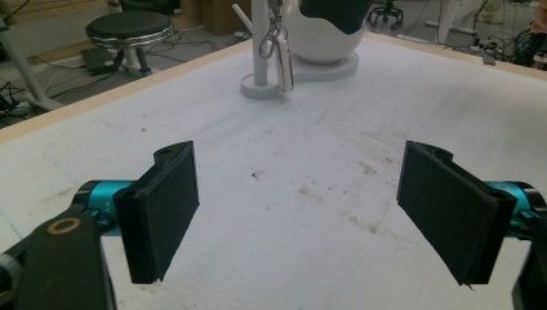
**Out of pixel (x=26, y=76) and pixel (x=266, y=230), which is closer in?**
pixel (x=266, y=230)

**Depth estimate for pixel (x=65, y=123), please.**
34.1 cm

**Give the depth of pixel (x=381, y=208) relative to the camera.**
24.9 cm

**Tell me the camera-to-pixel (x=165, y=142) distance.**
31.5 cm

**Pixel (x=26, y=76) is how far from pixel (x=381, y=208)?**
184.8 cm

